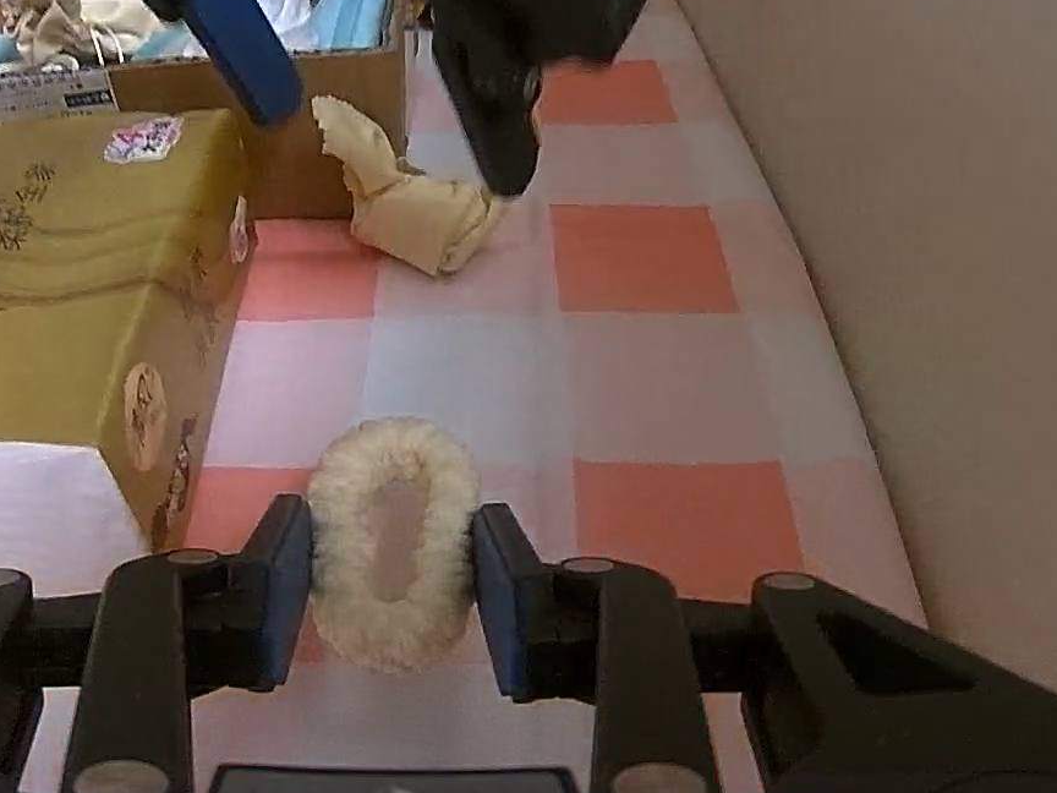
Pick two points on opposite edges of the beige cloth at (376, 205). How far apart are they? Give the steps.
Physical size ≈ 2.8 cm
Endpoints: (357, 237), (404, 161)
Size in pixels = √((404 − 357)² + (237 − 161)²) = 89 px
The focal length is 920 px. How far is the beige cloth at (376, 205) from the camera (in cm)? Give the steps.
Distance from the camera = focal length × physical size ÷ size in pixels = 920 × 2.8 ÷ 89 = 28.9 cm
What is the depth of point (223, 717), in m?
0.18
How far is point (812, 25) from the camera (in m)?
0.27
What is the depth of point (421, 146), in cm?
34.5
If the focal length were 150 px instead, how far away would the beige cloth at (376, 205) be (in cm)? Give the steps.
Distance from the camera = focal length × physical size ÷ size in pixels = 150 × 2.8 ÷ 89 = 4.7 cm
